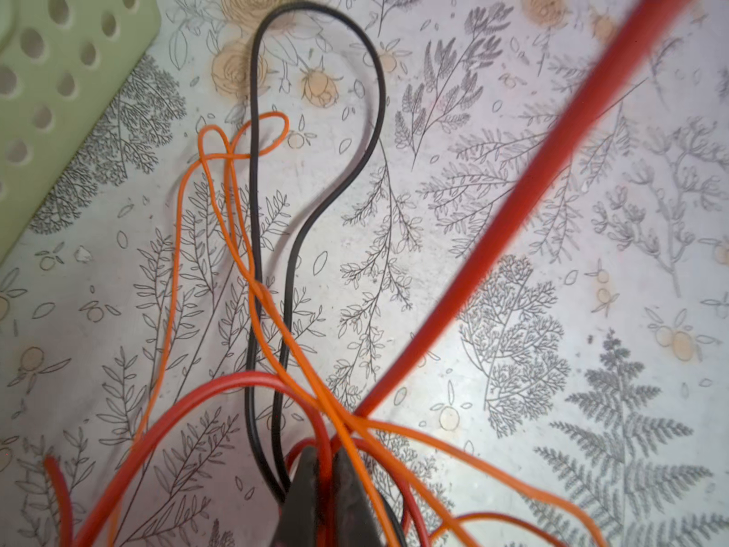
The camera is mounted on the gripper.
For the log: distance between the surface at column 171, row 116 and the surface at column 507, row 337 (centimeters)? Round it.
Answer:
Approx. 18 centimeters
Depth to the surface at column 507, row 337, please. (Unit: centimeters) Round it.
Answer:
Approx. 15 centimeters
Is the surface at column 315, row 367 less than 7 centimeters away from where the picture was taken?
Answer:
No
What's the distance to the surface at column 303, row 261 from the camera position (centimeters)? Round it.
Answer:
Approx. 13 centimeters
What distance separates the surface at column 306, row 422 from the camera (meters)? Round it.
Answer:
Approx. 0.12 meters
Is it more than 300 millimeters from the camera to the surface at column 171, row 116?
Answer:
No
